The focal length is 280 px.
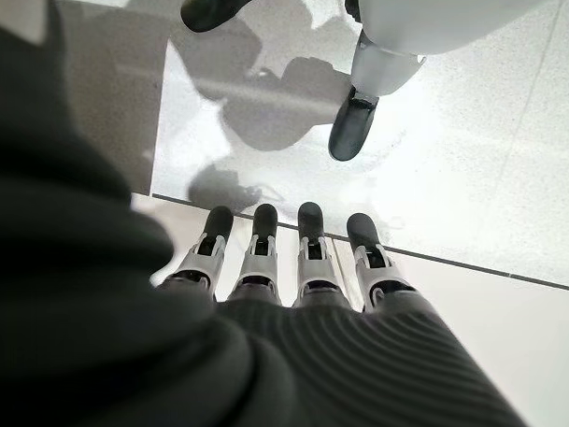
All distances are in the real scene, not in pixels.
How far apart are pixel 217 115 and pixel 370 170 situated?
334mm

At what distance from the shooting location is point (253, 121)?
569 mm

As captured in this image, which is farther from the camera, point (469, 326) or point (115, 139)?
point (115, 139)

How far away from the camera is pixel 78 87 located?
56.7cm

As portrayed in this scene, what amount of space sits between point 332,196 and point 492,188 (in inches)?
12.33

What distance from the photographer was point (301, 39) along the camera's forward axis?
53.5cm

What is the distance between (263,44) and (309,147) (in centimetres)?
21.3

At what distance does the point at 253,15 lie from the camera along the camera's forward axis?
0.53 m

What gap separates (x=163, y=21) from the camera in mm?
538

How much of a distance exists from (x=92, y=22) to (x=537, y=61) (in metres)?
0.86

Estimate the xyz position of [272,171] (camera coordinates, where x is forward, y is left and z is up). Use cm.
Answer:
(58.9, 2.6, 8.9)

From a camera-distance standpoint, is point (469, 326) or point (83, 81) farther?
point (83, 81)

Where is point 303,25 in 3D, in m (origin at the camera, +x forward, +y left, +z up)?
(0.531, -0.034, 0.351)

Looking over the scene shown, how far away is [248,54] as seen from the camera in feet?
1.78

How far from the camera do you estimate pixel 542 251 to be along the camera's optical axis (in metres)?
0.60

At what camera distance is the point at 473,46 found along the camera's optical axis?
0.53 m

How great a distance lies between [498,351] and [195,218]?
1.361 feet

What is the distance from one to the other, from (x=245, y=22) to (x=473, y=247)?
0.64 m

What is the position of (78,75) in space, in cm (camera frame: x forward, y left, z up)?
(56.3, 43.5, 29.2)

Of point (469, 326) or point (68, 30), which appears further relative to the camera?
point (68, 30)

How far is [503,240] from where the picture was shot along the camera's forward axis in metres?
0.60
